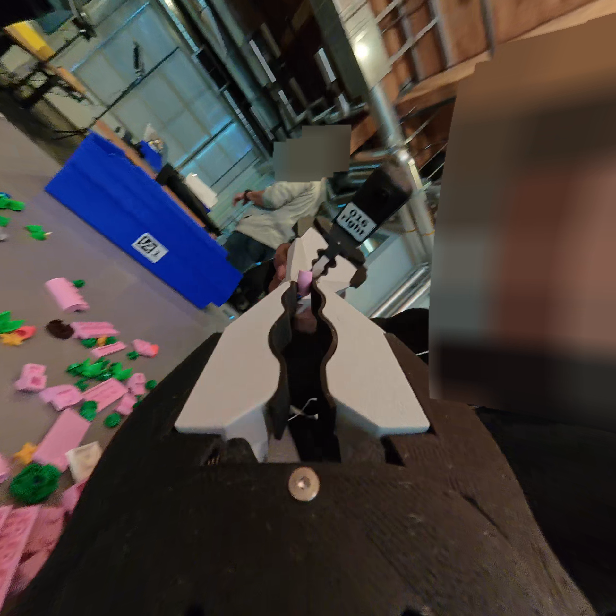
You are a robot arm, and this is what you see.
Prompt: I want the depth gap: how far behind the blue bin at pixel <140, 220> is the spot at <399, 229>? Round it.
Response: 3.1 metres.

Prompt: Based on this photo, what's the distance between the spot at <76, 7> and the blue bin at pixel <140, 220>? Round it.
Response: 3.7 metres.

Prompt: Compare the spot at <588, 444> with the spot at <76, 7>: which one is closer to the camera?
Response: The spot at <588, 444>.

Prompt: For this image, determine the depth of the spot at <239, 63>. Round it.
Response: 4.1 metres.

